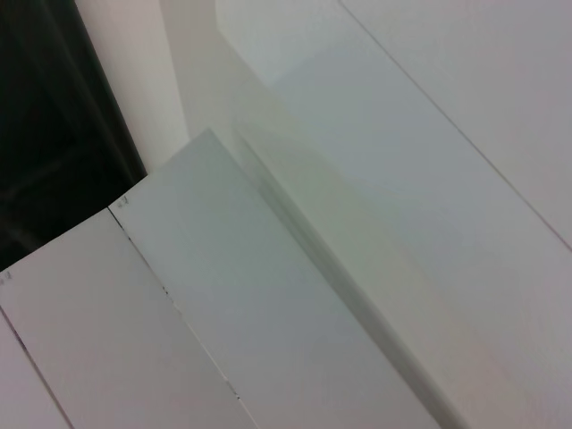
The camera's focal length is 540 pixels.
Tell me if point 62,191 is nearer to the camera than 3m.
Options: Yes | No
No

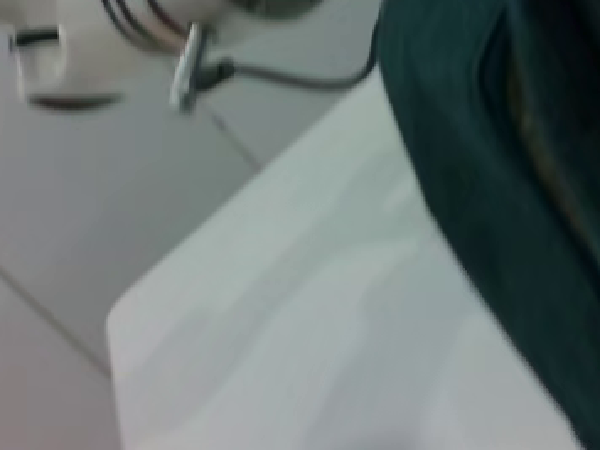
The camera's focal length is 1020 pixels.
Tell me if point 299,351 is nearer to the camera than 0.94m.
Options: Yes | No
Yes

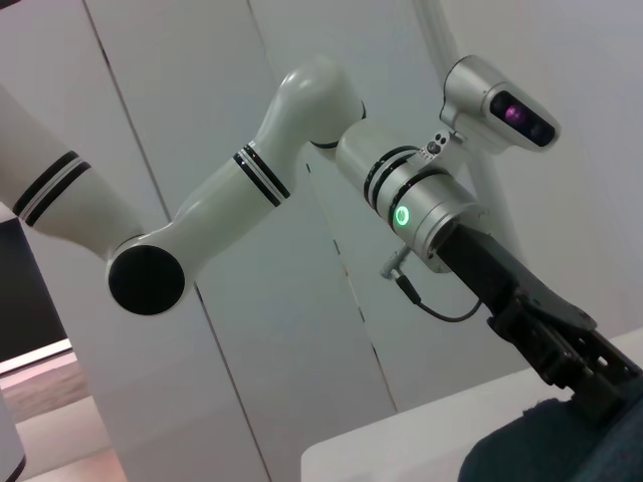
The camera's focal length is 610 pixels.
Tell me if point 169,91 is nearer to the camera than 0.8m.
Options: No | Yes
No

